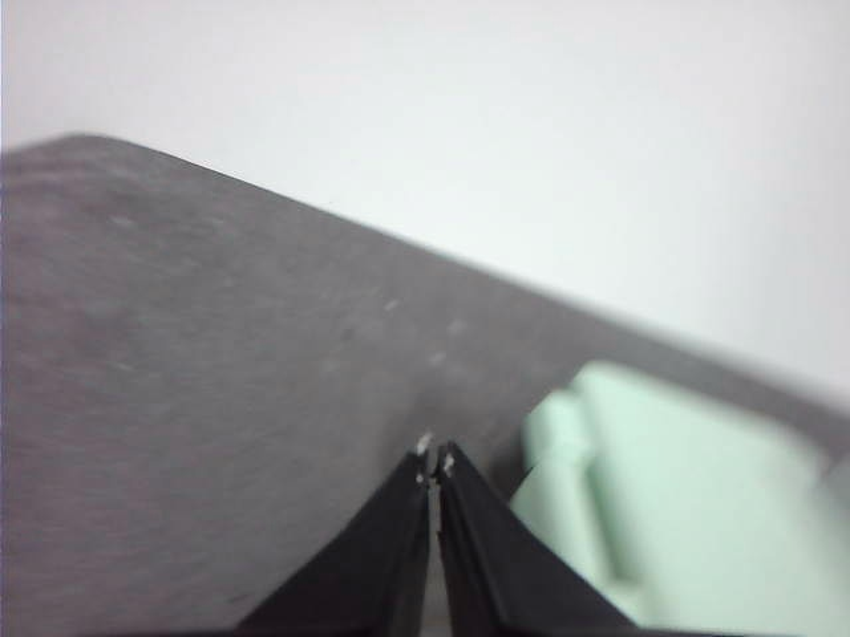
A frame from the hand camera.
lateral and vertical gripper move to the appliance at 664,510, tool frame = right by 0.095 m, down by 0.093 m
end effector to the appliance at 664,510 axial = 0.105 m
